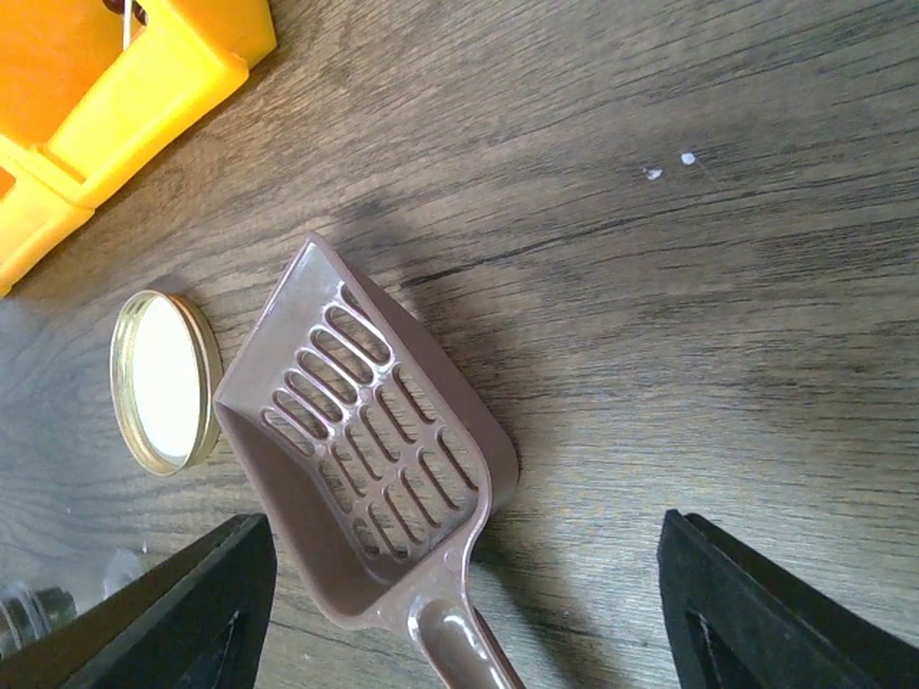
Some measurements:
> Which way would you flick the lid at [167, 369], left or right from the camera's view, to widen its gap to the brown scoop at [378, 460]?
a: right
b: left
b
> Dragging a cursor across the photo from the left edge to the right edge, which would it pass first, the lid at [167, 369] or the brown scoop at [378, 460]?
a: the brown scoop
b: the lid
b
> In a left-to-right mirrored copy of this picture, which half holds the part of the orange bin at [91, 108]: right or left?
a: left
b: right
b
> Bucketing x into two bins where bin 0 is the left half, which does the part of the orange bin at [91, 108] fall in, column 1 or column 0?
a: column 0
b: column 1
a
